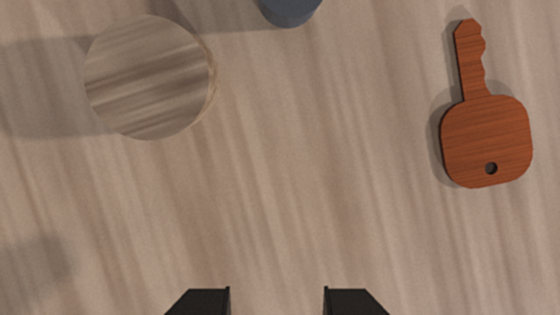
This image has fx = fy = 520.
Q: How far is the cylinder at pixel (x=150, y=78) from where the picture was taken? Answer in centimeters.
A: Roughly 11.9 centimeters from the viewpoint.
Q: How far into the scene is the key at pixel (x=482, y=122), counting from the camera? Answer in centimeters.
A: It's 15.2 centimeters away.
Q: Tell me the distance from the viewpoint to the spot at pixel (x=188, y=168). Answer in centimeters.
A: About 15.4 centimeters from the camera.
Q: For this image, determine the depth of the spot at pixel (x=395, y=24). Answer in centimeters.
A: It's roughly 15.1 centimeters from the lens.
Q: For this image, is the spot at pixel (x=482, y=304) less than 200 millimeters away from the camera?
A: Yes.
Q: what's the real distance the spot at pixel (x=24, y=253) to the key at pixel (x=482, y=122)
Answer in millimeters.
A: My estimate is 141 millimeters.
